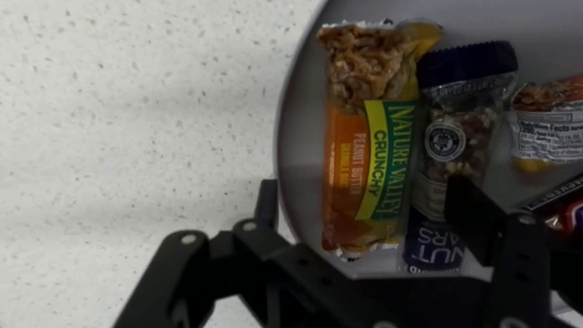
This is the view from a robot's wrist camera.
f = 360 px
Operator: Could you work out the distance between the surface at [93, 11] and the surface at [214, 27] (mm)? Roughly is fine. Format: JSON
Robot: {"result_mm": 53}
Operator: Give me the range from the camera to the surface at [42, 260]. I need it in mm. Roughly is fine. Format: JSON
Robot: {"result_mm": 233}
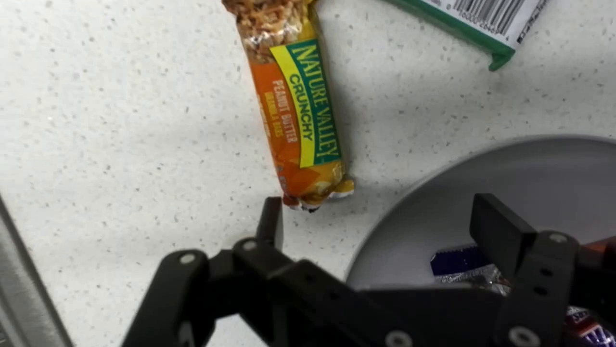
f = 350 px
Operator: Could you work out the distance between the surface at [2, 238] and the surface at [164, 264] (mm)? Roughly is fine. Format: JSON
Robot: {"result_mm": 211}
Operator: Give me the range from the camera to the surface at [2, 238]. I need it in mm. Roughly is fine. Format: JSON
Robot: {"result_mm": 236}
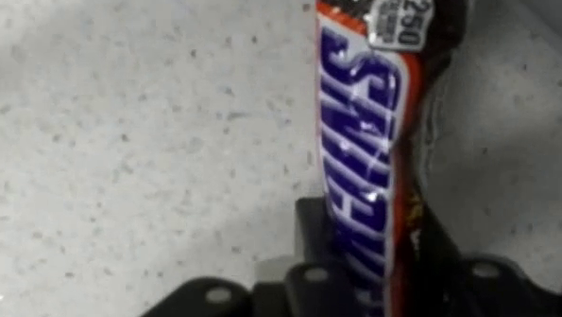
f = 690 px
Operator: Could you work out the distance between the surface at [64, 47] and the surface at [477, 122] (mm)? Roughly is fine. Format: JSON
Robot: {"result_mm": 108}
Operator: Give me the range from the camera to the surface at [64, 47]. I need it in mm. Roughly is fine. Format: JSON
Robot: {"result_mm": 160}
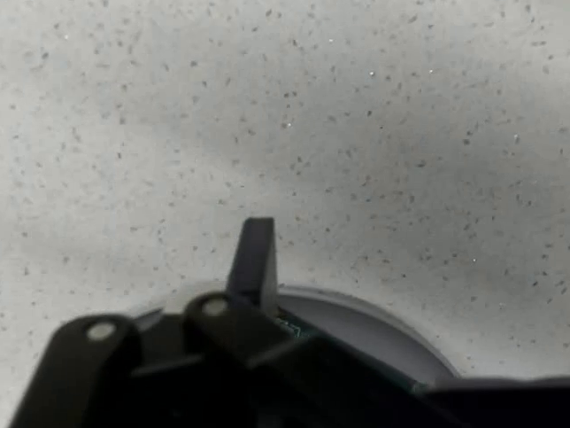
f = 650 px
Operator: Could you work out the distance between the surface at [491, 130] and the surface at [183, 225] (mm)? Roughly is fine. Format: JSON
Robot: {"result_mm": 153}
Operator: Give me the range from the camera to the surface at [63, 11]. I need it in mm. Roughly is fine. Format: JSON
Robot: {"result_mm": 271}
